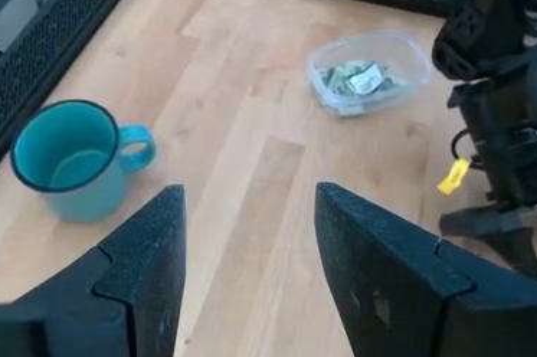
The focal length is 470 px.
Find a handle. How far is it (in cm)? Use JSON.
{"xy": [134, 133], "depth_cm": 50.3}
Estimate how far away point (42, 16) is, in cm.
106.3
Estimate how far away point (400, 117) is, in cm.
59.7
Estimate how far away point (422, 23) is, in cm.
69.5
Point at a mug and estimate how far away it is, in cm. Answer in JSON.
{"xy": [71, 161], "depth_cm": 53.9}
